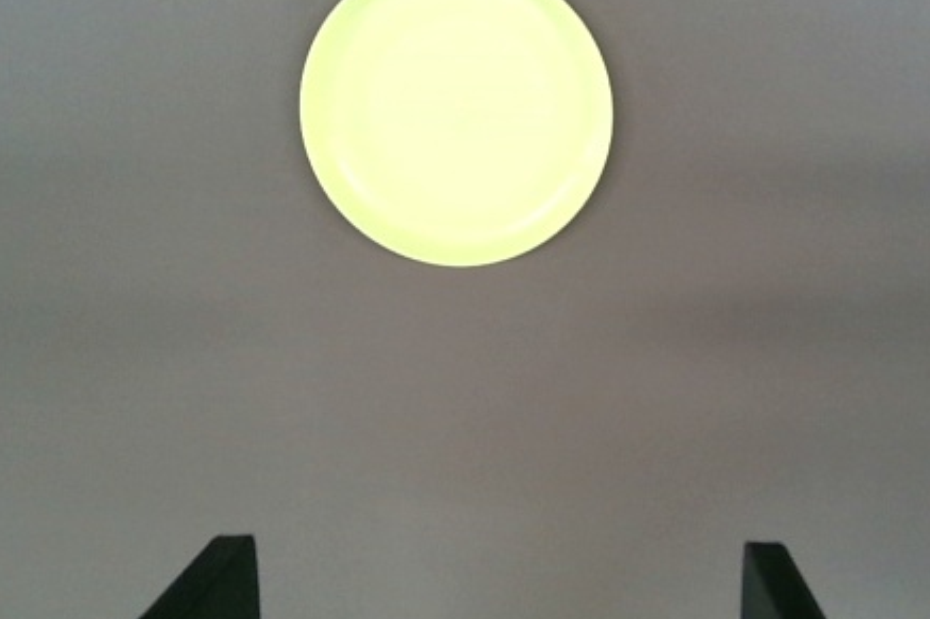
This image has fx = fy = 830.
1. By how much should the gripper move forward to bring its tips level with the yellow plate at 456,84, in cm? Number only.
35.2
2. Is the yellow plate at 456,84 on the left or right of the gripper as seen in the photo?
left
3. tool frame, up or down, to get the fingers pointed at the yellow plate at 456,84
up
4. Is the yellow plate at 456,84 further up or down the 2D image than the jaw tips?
up
